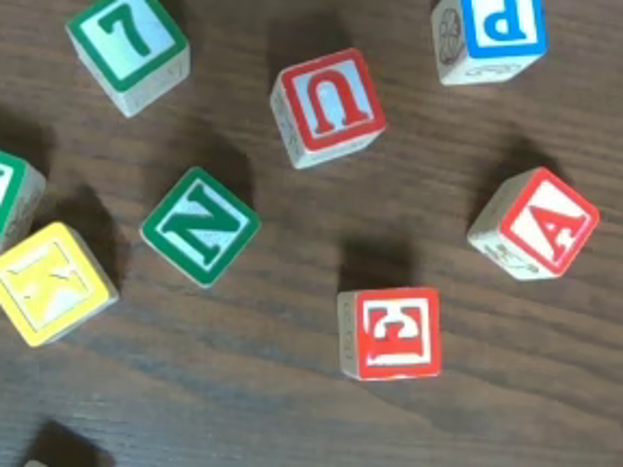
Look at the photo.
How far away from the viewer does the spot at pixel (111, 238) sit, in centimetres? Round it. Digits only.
25
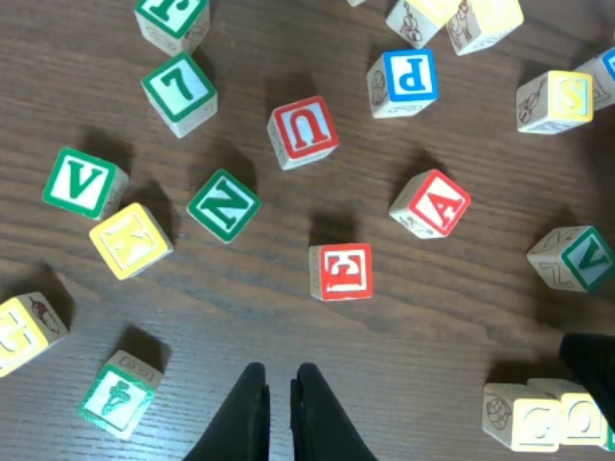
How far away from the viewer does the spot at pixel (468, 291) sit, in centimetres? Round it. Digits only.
29
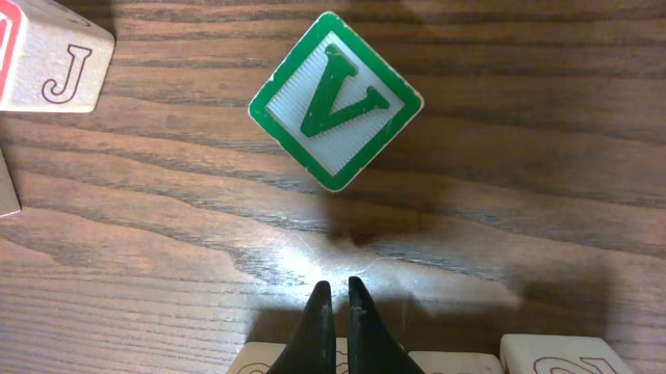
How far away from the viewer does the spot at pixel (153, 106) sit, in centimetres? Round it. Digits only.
12
